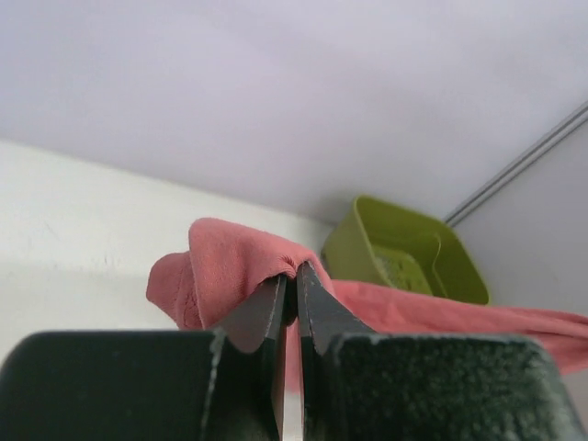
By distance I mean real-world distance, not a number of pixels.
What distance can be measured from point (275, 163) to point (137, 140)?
0.28 meters

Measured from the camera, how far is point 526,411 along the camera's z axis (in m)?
0.03

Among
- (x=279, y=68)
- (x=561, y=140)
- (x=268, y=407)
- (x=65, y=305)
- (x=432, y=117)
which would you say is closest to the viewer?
(x=268, y=407)

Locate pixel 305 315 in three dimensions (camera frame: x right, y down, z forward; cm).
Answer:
(0.2, 2.2, 8.9)

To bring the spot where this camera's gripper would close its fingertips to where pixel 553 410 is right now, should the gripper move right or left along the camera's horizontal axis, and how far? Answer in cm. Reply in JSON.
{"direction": "right", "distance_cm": 2.3}

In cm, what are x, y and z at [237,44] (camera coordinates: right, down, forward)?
(-9.8, -30.3, 59.7)

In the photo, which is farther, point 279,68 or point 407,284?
point 407,284

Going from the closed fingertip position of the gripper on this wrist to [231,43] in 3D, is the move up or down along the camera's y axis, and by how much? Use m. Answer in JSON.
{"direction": "up", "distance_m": 0.320}

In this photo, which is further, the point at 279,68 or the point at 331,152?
the point at 331,152

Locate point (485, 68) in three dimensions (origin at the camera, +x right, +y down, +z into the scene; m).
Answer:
(0.374, -0.312, 0.705)

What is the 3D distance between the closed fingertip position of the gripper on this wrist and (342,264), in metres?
0.69

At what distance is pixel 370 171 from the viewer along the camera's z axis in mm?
870

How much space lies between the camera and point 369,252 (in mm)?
737

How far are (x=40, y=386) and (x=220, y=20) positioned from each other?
0.64 meters

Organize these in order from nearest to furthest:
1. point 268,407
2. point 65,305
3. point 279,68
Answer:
point 268,407 < point 65,305 < point 279,68

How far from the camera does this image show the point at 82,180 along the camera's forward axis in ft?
2.27

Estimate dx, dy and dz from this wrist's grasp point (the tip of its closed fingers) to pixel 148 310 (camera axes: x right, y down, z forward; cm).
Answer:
(-24.1, 12.2, 44.0)

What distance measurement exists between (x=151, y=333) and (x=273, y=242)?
9.8 cm

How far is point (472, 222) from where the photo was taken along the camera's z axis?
1.05 m

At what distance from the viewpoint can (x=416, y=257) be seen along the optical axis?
1.06 metres

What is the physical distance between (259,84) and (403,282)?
0.65 metres

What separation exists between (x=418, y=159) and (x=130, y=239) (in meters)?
0.66

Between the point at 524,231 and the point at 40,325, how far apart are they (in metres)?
1.03

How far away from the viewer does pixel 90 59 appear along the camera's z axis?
0.58 metres

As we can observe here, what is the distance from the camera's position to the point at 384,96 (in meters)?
0.72

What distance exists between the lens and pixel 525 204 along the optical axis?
92.6 cm

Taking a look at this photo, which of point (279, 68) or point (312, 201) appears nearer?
point (279, 68)
